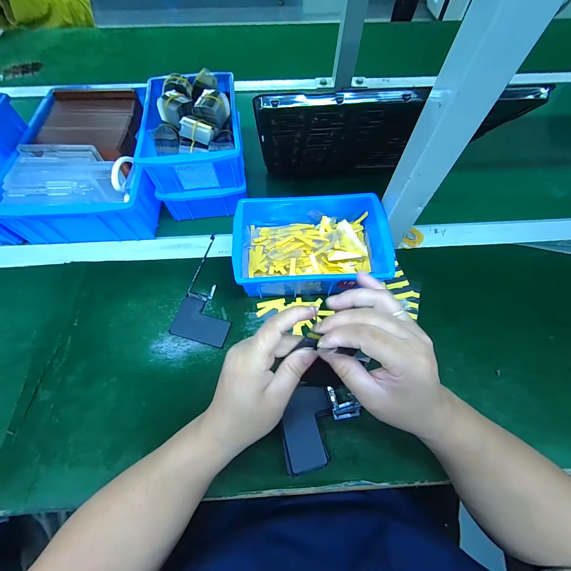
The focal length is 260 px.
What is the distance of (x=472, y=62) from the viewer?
0.643 feet

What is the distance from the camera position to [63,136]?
0.502 meters

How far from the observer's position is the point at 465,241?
0.421 meters

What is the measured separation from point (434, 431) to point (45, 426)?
0.404 m

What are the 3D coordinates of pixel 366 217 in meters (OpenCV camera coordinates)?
(0.122, -0.102, 0.397)

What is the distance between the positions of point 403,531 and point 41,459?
370 mm

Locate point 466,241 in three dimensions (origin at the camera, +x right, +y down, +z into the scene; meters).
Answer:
(0.290, -0.070, 0.423)

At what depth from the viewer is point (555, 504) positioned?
0.213 m

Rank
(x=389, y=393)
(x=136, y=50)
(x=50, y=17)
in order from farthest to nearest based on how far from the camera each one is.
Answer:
(x=50, y=17), (x=136, y=50), (x=389, y=393)

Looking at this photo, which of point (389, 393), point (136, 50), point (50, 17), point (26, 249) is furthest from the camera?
point (50, 17)

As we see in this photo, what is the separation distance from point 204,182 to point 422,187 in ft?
0.932

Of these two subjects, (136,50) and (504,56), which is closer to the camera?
(504,56)

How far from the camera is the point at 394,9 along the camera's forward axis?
35.25 inches

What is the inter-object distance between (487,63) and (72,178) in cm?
49.2

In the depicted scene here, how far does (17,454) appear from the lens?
290 mm

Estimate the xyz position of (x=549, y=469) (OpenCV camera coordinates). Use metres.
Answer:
(0.235, 0.163, 0.235)

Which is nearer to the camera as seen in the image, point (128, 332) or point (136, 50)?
point (128, 332)

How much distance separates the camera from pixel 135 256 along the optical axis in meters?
0.407

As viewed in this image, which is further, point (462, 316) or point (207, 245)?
point (207, 245)

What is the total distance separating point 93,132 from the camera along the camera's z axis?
0.544 meters

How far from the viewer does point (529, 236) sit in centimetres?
41.6

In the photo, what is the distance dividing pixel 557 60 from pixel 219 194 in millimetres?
1808

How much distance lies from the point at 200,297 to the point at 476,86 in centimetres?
36.4
